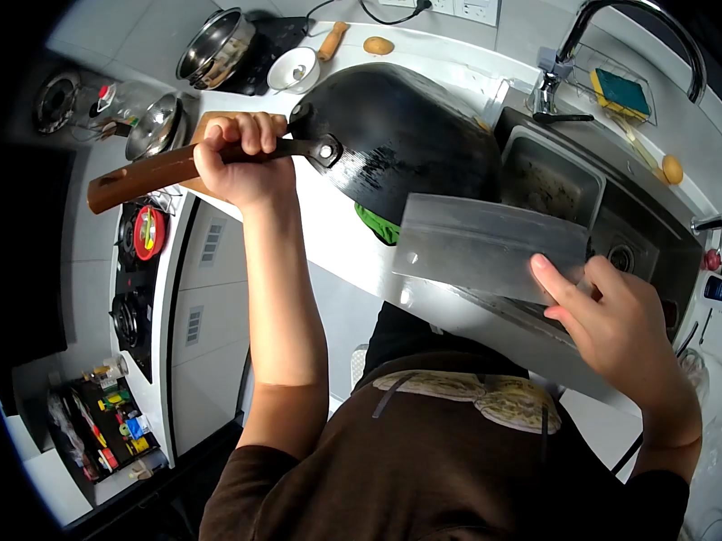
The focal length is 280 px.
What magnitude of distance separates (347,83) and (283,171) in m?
0.120

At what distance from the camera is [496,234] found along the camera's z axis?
0.214m

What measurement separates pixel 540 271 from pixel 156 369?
1312 mm

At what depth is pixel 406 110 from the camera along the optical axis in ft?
0.765

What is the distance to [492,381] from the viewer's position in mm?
213

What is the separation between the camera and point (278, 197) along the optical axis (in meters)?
0.240

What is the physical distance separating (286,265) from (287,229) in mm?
34

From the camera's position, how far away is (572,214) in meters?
0.522

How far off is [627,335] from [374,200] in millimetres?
241

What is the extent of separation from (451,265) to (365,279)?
0.335 m

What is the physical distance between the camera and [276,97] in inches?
23.41

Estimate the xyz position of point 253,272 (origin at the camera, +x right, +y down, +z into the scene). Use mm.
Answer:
(-105, 2, 258)

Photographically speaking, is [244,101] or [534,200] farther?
[244,101]

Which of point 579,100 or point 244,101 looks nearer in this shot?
point 579,100

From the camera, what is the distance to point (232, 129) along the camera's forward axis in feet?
0.656

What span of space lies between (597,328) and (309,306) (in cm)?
26.2

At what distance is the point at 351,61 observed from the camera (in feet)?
1.673

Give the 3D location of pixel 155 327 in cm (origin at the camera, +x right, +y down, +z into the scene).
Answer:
(-80.9, 21.3, 84.2)

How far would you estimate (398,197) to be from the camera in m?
0.250

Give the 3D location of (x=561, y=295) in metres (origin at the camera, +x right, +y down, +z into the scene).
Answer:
(0.151, 0.019, 0.170)
